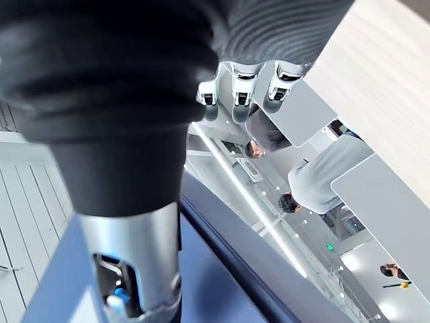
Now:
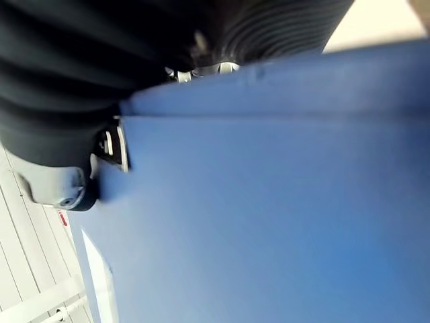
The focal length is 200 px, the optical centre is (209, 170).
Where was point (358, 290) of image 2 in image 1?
out of view
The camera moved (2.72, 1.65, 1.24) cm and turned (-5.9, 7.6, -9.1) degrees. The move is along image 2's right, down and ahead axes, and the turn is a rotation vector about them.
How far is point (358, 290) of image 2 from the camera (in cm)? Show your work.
Same point in image 1: out of view, so can't triangulate
Depth: about 3.7 cm
